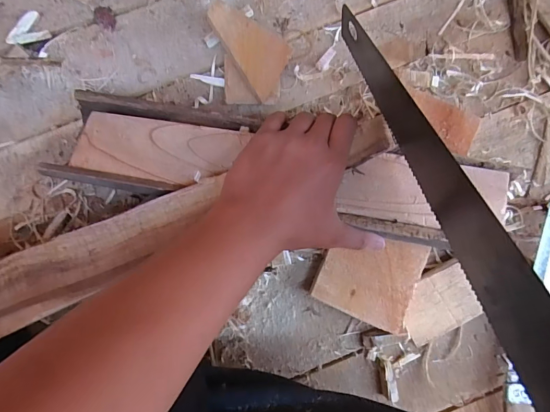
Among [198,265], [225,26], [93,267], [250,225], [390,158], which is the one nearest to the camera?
[198,265]

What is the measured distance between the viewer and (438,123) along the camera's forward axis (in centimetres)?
39.0

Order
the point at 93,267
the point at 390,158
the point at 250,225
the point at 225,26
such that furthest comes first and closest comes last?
the point at 225,26 → the point at 390,158 → the point at 93,267 → the point at 250,225

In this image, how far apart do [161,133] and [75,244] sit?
0.397 feet

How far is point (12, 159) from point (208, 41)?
24.2 cm

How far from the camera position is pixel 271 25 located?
40.9 centimetres

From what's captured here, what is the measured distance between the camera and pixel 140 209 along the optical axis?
307 millimetres

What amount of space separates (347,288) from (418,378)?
0.420 feet

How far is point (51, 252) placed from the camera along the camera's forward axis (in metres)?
0.296

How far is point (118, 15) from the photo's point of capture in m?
0.404

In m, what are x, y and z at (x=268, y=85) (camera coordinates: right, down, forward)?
(-0.007, -0.127, 0.394)

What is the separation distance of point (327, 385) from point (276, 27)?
1.263 feet

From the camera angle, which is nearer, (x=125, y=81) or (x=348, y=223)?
(x=348, y=223)

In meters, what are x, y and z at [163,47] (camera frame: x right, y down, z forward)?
(-0.121, -0.171, 0.405)

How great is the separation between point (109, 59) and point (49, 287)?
0.245m

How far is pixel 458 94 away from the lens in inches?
16.32

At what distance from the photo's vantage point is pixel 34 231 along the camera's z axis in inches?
15.28

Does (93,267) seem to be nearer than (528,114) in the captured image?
Yes

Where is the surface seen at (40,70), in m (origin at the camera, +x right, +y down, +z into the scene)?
(-0.247, -0.142, 0.394)

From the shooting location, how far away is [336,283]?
0.379 meters

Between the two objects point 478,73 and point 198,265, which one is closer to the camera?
point 198,265

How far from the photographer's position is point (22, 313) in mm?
289

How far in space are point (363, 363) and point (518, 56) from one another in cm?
37.4
